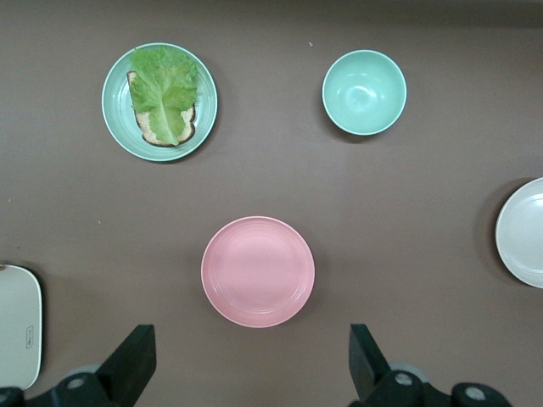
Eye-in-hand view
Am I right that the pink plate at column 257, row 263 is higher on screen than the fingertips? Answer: Yes.
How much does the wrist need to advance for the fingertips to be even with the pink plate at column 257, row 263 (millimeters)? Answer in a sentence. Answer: The forward offset of the pink plate at column 257, row 263 from the gripper's fingertips along the gripper's pointing direction is 423 millimeters.
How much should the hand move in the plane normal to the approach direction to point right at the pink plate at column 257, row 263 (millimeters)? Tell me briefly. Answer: Shift 20 millimeters left and 76 millimeters down.
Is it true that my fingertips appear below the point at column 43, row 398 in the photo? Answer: No.
